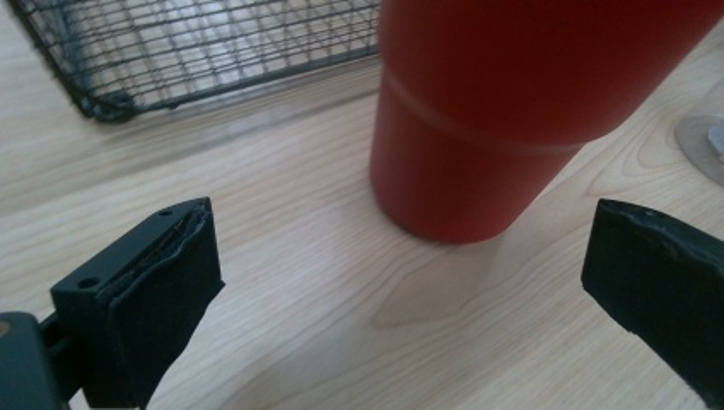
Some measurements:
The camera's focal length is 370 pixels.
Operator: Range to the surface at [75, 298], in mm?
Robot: 54 millimeters
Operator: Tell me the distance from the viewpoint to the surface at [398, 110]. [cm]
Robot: 11.8 centimeters
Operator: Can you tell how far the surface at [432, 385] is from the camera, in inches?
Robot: 5.0 inches
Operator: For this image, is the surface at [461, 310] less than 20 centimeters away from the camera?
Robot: yep
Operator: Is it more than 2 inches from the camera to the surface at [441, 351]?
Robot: yep
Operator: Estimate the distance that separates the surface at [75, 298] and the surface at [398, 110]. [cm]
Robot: 9.4 centimeters
